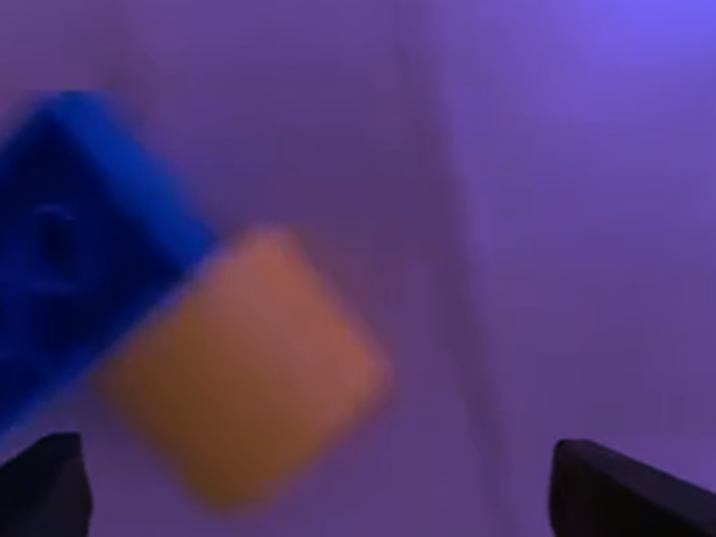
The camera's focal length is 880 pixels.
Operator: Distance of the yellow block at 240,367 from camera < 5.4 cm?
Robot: no
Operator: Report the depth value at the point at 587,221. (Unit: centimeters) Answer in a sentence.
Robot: The camera is separated from the point at 587,221 by 13.4 cm.
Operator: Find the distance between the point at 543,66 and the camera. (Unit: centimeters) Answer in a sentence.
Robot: The picture puts the point at 543,66 at a depth of 13.1 cm.
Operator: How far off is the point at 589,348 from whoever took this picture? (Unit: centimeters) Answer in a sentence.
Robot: The depth of the point at 589,348 is 13.8 cm.
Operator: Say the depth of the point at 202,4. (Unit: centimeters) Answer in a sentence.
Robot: The estimated depth of the point at 202,4 from the camera is 13.2 cm.
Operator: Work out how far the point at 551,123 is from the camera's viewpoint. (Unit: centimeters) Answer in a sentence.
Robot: The camera sees the point at 551,123 at a depth of 13.2 cm.
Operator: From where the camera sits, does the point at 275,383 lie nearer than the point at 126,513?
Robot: yes
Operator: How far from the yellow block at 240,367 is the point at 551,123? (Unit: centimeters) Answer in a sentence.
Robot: distance from the point at 551,123 to the yellow block at 240,367 is roughly 5.7 cm
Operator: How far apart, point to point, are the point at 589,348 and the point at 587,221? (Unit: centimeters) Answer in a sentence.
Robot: The point at 587,221 lies at a distance from the point at 589,348 of about 1.9 cm.
